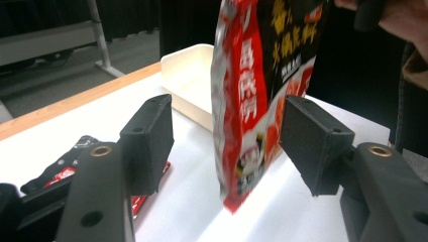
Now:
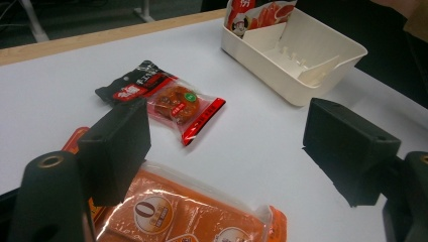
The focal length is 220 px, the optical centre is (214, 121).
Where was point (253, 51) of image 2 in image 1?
[193, 104]
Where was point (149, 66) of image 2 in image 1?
[88, 140]
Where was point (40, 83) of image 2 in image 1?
out of view
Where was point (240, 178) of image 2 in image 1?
out of view
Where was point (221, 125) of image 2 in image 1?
[168, 192]
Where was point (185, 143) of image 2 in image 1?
hidden
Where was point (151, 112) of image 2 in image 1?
hidden
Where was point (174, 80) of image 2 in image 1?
hidden
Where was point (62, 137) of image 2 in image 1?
out of view
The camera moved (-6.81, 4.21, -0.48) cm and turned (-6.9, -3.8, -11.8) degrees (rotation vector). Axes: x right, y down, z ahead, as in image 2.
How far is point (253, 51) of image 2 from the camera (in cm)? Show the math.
Match in image 1: (193, 104)
Lens distortion: small
With the camera's turn undone = (193, 104) rotated by (6.9, 3.8, 11.8) degrees = (214, 75)
Parallax in x = 214 - 253 = -39 px
Pixels from centre = 214 - 214 = 0 px
Depth = (focal length * move right - pixels from centre * move ahead) / parallax = (220 * (-6.81) - 0 * (-0.48)) / (-39) = (-1498.2 - 0) / (-39) = -1498.2 / (-39) = 38.4 cm
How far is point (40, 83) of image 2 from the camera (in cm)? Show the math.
Match in image 1: out of view, so can't triangulate
Depth ~ 30.8 cm
